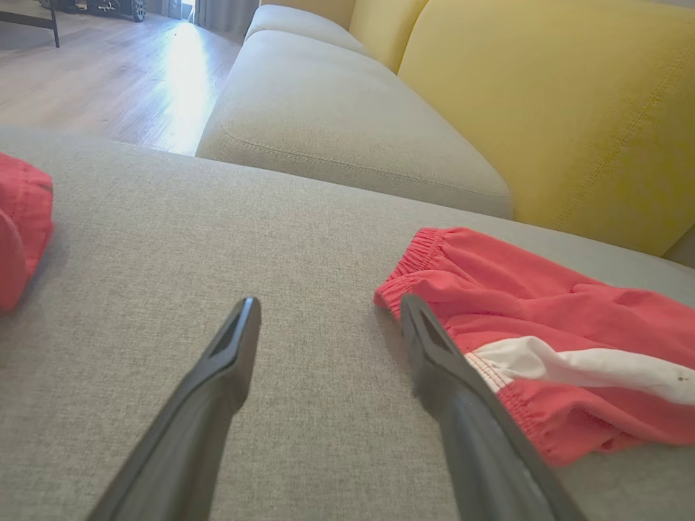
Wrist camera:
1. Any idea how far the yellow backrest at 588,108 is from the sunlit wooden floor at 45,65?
Around 75.8 inches, point to point.
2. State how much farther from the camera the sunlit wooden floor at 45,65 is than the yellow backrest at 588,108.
31.3 inches farther.
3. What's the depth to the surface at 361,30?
The camera is 81.4 inches from the surface at 361,30.
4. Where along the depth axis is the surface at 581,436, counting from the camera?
Roughly 6.5 inches from the viewpoint.
